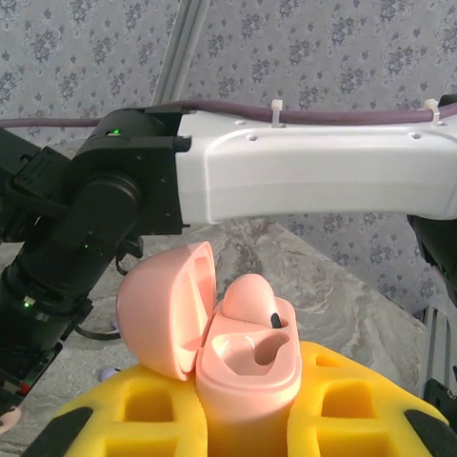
[request] To swap the places of the lid and the pale pink earbud located at (249,300), which way in the image must the pale pink earbud located at (249,300) move, left or right?
Options: right | left
[reply] left
[request] If the picture were rotated 90 degrees to the right, would the pale pink earbud located at (249,300) sit above or below the lid?
Options: below | above
[reply] below
